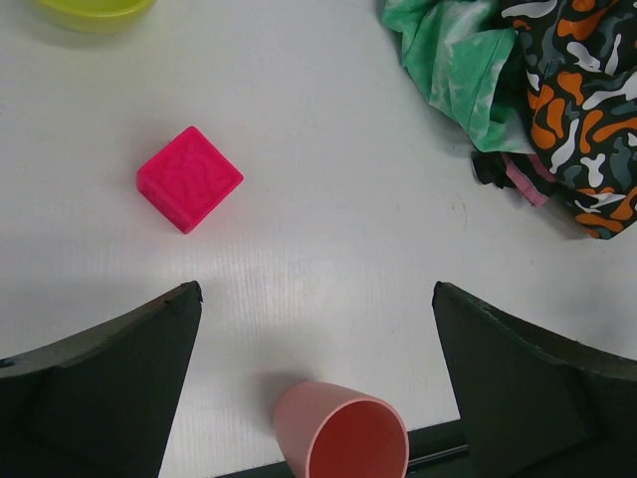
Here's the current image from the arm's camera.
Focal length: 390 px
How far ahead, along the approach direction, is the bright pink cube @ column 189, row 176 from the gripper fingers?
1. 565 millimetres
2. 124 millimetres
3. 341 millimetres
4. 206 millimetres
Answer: 2
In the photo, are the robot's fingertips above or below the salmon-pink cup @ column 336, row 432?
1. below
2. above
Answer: 2
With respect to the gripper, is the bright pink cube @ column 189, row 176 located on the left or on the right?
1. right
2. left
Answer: 2
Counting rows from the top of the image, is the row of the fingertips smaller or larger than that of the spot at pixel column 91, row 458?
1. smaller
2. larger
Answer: 1
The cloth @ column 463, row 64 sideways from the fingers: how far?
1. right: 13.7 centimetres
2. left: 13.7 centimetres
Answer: 1
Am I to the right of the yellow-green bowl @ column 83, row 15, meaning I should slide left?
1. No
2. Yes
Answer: 2
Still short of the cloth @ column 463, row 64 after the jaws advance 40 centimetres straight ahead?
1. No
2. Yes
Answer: 1
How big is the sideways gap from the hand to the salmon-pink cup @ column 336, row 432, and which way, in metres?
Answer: Right: 0.015 metres.
